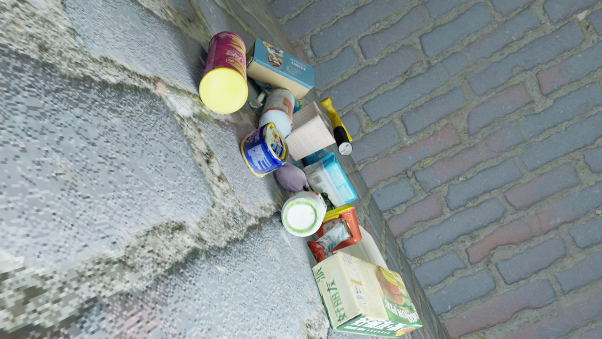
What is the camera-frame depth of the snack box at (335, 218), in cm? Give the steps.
Edges: (317, 235), (357, 221)
Real size across the view: about 8.7 cm
Size in the image = sqrt((357 - 317)^2 + (235 - 221)^2) = 42 px
Focal length: about 430 px
Depth = focal length * real size / size in the image = 430 * 8.7 / 42 = 89.1 cm
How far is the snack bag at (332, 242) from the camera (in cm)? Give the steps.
Edges: (313, 252), (349, 227)
Real size across the view: about 8.2 cm
Size in the image = sqrt((349 - 313)^2 + (252 - 227)^2) = 44 px
Depth = focal length * real size / size in the image = 430 * 8.2 / 44 = 80.1 cm
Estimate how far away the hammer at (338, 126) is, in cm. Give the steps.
Edges: (327, 97), (349, 154)
Real size across the view: about 14.8 cm
Size in the image = sqrt((349 - 327)^2 + (154 - 97)^2) = 61 px
Depth = focal length * real size / size in the image = 430 * 14.8 / 61 = 104.3 cm
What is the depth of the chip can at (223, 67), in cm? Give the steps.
Edges: (220, 32), (225, 114)
Real size across the view: about 13.8 cm
Size in the image = sqrt((225 - 220)^2 + (114 - 32)^2) = 82 px
Depth = focal length * real size / size in the image = 430 * 13.8 / 82 = 72.4 cm
